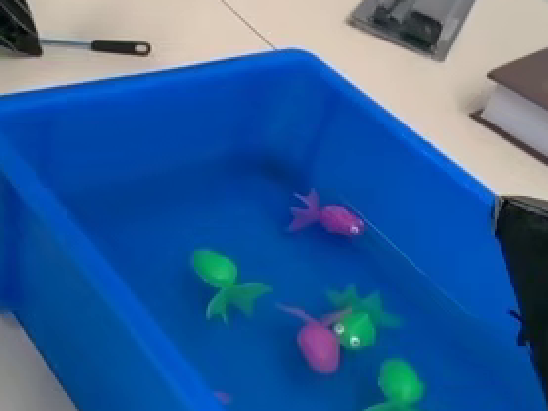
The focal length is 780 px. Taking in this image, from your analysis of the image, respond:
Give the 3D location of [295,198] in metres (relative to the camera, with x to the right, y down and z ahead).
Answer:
(0.010, -0.004, 0.418)

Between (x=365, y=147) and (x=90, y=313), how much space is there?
18.6 cm

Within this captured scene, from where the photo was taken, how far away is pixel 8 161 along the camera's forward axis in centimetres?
27.0

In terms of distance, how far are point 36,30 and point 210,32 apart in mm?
132

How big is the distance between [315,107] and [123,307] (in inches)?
7.62

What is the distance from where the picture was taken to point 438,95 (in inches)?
23.99

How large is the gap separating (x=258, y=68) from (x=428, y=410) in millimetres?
173

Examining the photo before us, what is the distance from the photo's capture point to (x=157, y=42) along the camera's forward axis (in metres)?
0.55

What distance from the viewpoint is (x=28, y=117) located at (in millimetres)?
301

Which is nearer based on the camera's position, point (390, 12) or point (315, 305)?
point (315, 305)

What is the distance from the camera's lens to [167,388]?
0.750 ft

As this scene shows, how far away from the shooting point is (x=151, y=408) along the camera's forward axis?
0.24 meters

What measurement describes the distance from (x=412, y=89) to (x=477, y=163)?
87mm

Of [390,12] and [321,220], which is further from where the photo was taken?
[390,12]

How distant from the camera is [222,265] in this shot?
35.1 cm

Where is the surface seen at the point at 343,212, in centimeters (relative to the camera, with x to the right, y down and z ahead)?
(3.4, 0.3, 40.5)

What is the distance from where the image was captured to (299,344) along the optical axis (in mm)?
333

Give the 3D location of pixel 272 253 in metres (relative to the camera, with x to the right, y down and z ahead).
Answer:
(-0.002, 0.024, 0.385)

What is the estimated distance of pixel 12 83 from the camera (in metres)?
0.46

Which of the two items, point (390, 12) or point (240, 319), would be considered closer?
point (240, 319)

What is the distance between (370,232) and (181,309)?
114 mm
